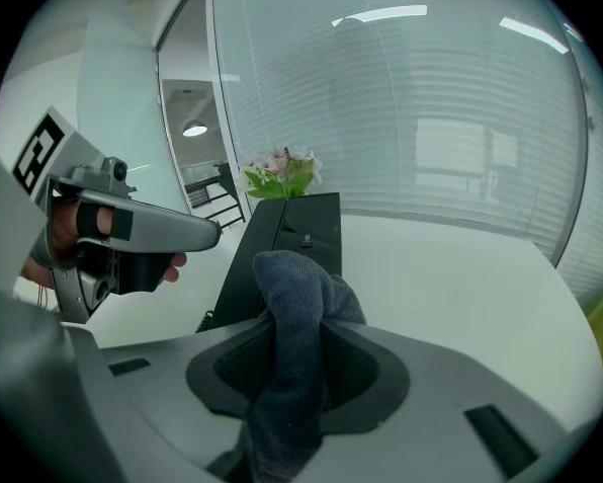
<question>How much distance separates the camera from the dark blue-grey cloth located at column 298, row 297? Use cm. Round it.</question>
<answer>approximately 10 centimeters</answer>
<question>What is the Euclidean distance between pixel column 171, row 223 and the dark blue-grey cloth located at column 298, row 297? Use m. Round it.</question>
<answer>approximately 0.10 meters</answer>
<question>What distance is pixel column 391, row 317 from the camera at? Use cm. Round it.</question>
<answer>approximately 16 centimeters</answer>
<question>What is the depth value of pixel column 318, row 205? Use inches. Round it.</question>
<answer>approximately 8 inches</answer>
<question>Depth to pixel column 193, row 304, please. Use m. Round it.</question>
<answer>approximately 0.22 meters</answer>
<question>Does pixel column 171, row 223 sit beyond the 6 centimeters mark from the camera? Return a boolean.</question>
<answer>true</answer>
